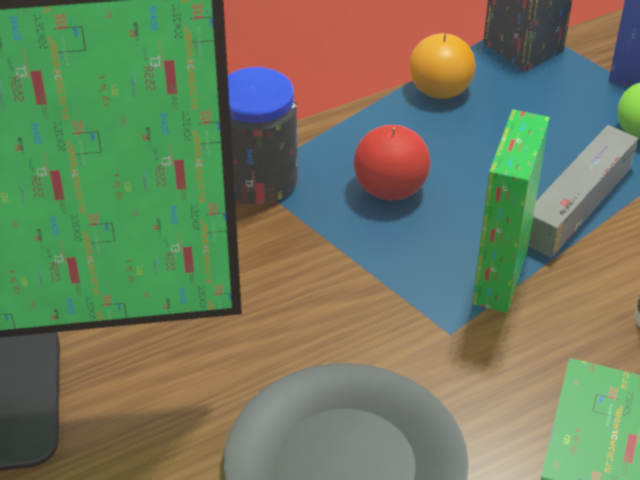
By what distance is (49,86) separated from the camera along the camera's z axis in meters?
0.961

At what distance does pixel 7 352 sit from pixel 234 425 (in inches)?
9.54

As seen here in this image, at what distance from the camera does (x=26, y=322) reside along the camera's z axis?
3.730 feet

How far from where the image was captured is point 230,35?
125.65 inches

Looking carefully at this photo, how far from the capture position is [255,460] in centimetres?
115.0

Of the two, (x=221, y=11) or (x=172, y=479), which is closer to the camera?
(x=221, y=11)

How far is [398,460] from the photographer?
1.158 metres

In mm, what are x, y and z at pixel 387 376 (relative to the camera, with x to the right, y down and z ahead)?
(64, 130, 1215)

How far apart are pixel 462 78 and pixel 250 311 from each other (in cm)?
40.8

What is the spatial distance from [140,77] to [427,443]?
1.428 ft

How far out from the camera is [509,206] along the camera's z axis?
1193mm

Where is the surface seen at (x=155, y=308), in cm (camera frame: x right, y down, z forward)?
(-14.8, 6.1, 114.6)

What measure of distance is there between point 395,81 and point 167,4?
2167 millimetres

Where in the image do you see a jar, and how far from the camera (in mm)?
(263,134), 1327 mm

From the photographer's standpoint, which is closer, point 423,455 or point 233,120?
point 423,455

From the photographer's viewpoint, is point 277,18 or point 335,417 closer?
point 335,417

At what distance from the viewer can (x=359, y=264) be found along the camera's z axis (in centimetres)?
133.9

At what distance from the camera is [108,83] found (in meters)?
0.966
